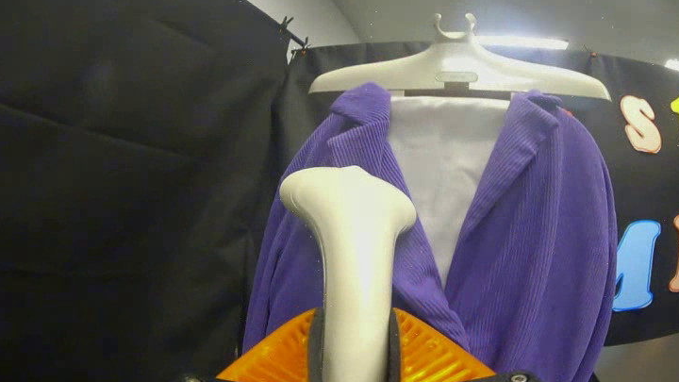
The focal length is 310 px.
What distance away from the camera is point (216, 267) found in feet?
2.466

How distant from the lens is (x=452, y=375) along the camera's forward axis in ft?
0.258

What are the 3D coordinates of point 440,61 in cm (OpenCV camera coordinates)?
(11.8, -17.3, 31.9)

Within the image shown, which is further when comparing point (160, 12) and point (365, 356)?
point (160, 12)

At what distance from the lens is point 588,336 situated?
0.591ft

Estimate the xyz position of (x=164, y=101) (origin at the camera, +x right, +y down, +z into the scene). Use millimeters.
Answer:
(-443, -250, 657)

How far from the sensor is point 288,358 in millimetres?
94

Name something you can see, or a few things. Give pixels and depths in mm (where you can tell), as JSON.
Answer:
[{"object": "white hanger", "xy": [459, 70]}, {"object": "garment steamer", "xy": [352, 278], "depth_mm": 133}, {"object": "white shirt", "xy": [443, 174], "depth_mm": 276}]

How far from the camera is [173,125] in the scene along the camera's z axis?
0.687m

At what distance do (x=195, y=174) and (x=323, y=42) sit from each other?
192.7cm

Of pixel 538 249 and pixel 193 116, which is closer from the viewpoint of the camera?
pixel 538 249

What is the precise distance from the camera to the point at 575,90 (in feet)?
0.831

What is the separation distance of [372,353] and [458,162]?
0.720ft

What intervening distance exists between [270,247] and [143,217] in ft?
1.618

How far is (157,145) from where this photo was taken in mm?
649

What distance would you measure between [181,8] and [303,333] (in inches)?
37.49

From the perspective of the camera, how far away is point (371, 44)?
1.011 metres

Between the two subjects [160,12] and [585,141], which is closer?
[585,141]
